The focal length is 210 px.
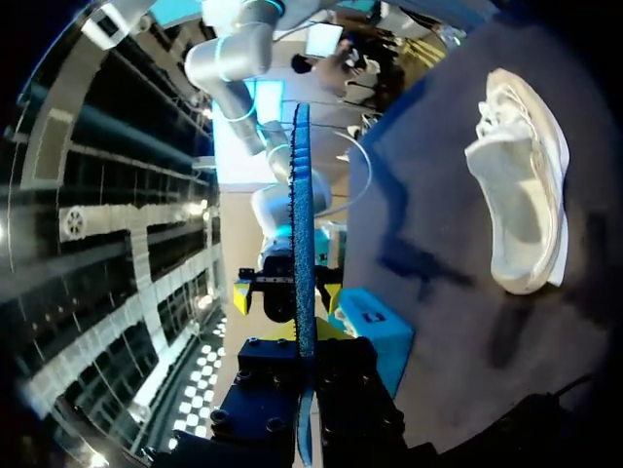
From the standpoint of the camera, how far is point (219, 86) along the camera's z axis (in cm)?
32.3

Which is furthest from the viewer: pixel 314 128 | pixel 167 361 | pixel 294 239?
pixel 167 361

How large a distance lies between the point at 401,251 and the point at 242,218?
84.56 inches

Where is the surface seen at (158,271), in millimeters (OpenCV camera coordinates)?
(-3750, 808, 4050)

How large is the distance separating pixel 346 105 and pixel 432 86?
1.858 m

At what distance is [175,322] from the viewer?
4.557m

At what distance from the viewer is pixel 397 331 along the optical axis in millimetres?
420

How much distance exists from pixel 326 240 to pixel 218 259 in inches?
225.92

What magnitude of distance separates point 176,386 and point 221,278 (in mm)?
4018

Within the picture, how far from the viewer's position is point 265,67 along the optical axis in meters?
0.302

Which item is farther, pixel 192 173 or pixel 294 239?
pixel 192 173

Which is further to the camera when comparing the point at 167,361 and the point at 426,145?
the point at 167,361

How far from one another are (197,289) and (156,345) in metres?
2.459

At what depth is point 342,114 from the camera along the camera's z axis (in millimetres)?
1912

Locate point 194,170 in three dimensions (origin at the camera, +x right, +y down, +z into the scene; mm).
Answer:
(-3413, -2028, 5164)

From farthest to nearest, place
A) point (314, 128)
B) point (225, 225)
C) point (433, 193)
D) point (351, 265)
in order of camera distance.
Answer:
1. point (225, 225)
2. point (314, 128)
3. point (351, 265)
4. point (433, 193)

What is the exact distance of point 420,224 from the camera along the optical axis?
17.04 inches

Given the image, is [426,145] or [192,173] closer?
[426,145]

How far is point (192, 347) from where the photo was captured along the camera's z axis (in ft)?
15.879

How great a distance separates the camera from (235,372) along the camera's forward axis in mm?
1883

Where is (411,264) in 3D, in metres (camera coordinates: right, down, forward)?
(0.252, 0.064, 0.464)

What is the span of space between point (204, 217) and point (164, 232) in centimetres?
189.9

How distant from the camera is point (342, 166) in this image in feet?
6.907
